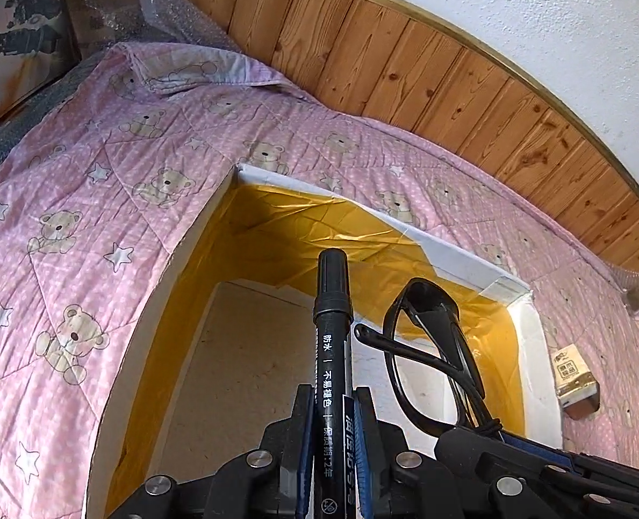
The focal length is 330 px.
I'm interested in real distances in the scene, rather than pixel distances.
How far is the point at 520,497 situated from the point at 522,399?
162mm

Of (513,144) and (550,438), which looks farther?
(513,144)

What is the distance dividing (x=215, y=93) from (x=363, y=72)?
238 millimetres

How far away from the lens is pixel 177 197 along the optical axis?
31.6 centimetres

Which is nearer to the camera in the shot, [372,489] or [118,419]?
[372,489]

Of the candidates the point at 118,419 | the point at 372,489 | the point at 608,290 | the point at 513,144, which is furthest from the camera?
the point at 608,290

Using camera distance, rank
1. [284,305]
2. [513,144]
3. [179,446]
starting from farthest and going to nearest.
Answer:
[513,144] > [284,305] > [179,446]

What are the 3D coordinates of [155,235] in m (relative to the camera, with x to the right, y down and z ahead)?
(-0.152, -0.026, 0.281)

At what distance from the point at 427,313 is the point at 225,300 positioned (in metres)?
0.17

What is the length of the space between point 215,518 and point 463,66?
0.59 m

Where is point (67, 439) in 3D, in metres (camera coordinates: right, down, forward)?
(-0.178, 0.114, 0.153)

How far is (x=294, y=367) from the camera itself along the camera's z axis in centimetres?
24.2

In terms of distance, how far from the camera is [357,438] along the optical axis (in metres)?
0.09

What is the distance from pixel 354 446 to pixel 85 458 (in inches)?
7.64

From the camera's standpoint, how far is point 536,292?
423 millimetres

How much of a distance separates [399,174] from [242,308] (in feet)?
1.06

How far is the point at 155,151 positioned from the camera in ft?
1.14

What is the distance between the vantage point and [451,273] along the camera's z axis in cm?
21.7

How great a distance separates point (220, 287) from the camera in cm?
25.7

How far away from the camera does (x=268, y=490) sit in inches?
2.53

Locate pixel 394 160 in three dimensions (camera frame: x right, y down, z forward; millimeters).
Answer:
(113, -155, 487)

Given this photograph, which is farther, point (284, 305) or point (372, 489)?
point (284, 305)

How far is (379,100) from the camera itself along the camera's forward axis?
523mm
